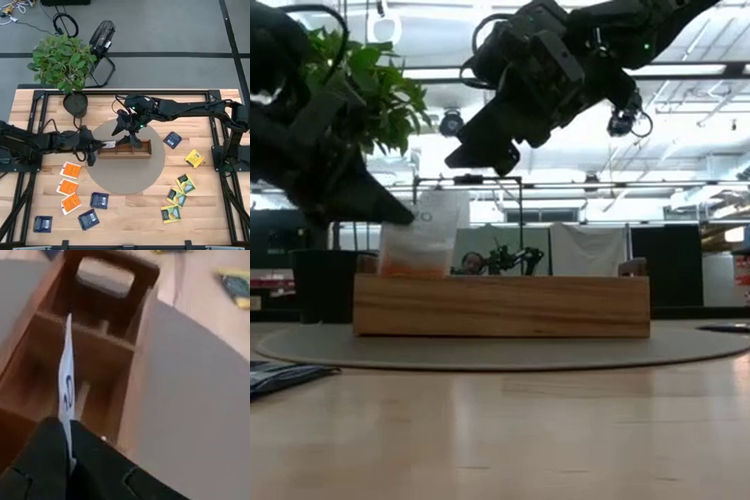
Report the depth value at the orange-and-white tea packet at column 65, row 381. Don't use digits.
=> Eleven centimetres
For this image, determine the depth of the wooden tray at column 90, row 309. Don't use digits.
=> Thirty-one centimetres
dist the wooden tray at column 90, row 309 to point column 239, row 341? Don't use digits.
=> Fifteen centimetres
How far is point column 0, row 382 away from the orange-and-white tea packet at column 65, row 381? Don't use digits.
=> Nine centimetres
